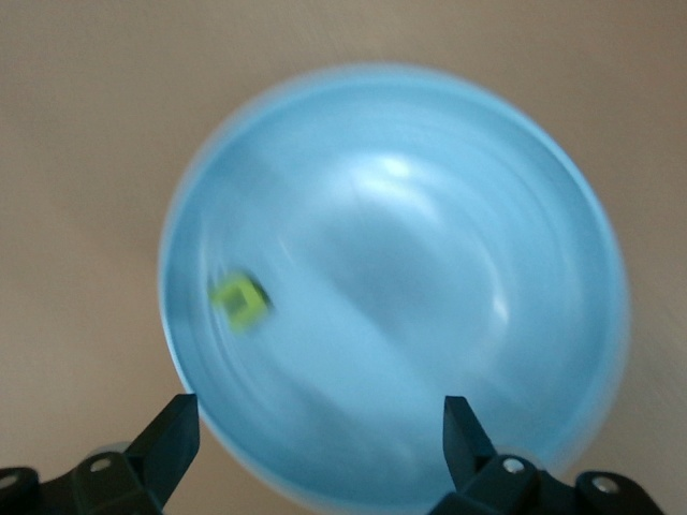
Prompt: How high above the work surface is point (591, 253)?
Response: ~21 mm

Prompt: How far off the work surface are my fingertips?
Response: ~49 mm

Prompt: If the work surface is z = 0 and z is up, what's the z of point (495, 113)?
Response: ~23 mm

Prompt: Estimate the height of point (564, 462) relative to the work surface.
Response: ~0 mm

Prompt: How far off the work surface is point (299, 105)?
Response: ~21 mm

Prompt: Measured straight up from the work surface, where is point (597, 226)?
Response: ~24 mm

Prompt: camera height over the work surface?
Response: ~194 mm

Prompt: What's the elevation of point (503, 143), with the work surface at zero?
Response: ~18 mm

